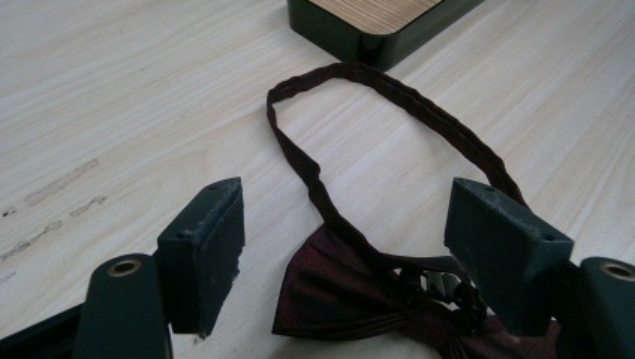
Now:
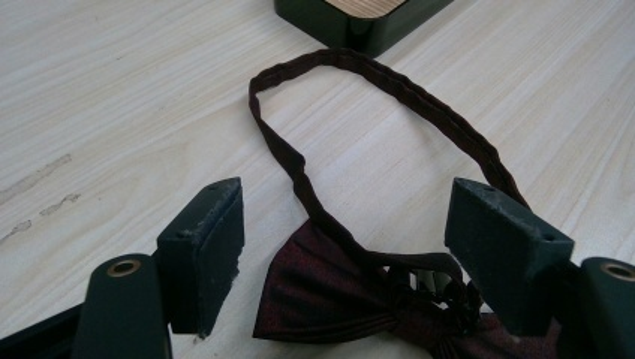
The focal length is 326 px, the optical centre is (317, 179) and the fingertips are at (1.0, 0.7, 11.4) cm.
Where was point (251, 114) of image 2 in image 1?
[268, 123]
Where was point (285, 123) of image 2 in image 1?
[300, 132]
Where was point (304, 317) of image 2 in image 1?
[320, 315]
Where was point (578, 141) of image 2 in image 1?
[581, 154]
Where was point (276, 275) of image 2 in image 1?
[293, 276]
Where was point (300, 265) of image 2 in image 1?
[316, 266]
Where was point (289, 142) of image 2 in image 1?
[304, 150]
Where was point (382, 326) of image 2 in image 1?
[394, 325]
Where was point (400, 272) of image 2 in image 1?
[412, 274]
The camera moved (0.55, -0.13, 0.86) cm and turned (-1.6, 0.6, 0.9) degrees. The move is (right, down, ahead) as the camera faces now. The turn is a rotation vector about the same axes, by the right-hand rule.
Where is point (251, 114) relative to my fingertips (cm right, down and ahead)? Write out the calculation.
Same point in image 1: (268, 123)
Lens distortion: small
Without the rotation = (268, 123) rotated by (1.6, -0.6, -0.9) degrees = (263, 114)
Disparity in x = 263 - 251 = 12 px
Pixels from centre = 263 - 317 = -54 px
Depth = (focal length * move right - pixels from centre * move ahead) / disparity = (326 * 0.55 - (-54) * 0.86) / 12 = (179.3 - (-46.44)) / 12 = 225.74 / 12 = 18.8 cm
Right of the camera = (x - centre x) * depth / focal length = (251 - 317) * 18.8 / 326 = -3.8 cm
Down from the camera = (y - centre y) * depth / focal length = (114 - 179) * 18.8 / 326 = -3.7 cm
From the fingertips = (right, down, depth) - fingertips = (-3.8, -3.7, 18.8) - (1.0, 0.7, 11.4) = (-4.8, -4.4, 7.4) cm
Between the fingers? no
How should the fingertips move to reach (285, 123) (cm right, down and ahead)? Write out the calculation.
Same point in image 1: (300, 132)
Lens distortion: small
Without the rotation = (300, 132) rotated by (1.6, -0.6, -0.9) degrees = (296, 123)
Disparity in x = 296 - 285 = 11 px
Pixels from centre = 296 - 317 = -21 px
Depth = (focal length * move right - pixels from centre * move ahead) / disparity = (326 * 0.55 - (-21) * 0.86) / 11 = (179.3 - (-18.06)) / 11 = 197.36 / 11 = 17.9 cm
Right of the camera = (x - centre x) * depth / focal length = (285 - 317) * 17.9 / 326 = -1.8 cm
Down from the camera = (y - centre y) * depth / focal length = (123 - 179) * 17.9 / 326 = -3.1 cm
From the fingertips = (right, down, depth) - fingertips = (-1.8, -3.1, 17.9) - (1.0, 0.7, 11.4) = (-2.8, -3.8, 6.5) cm
Between the fingers? no
